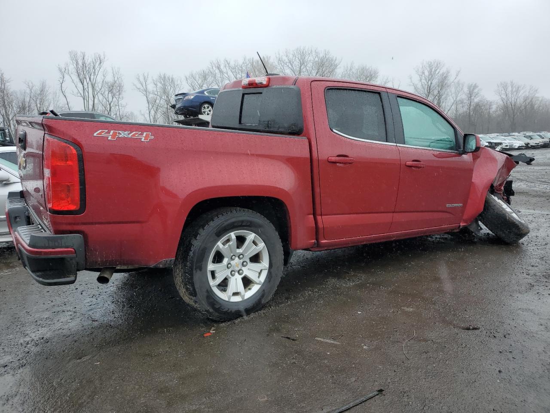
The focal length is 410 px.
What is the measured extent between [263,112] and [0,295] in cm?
313

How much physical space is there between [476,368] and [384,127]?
234 centimetres

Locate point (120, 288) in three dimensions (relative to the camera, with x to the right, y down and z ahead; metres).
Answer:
(-1.56, 0.83, 4.17)

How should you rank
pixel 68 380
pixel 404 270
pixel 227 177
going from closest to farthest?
pixel 68 380 < pixel 227 177 < pixel 404 270

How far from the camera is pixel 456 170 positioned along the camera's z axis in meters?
4.61

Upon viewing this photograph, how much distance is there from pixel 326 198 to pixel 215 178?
1.08m

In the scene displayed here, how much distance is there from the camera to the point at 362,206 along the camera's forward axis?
12.6ft

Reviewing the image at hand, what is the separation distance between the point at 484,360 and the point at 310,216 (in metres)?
1.63

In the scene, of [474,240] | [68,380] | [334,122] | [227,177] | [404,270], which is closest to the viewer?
[68,380]

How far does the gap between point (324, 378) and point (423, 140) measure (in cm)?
290

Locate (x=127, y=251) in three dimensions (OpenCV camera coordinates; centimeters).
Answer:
(-98, 30, 276)

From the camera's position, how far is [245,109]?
13.5ft

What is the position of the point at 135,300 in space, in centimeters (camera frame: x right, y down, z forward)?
(-128, 86, 379)

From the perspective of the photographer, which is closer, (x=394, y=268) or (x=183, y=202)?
(x=183, y=202)

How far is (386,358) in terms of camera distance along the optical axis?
2.66 metres

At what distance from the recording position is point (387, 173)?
395cm

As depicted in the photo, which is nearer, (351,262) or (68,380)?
(68,380)

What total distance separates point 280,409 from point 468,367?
1221 millimetres

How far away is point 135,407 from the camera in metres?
2.21

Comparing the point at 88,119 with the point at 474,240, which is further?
the point at 474,240

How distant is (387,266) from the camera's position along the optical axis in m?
4.61

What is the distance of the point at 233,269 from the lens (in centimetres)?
313

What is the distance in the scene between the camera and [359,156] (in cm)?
374
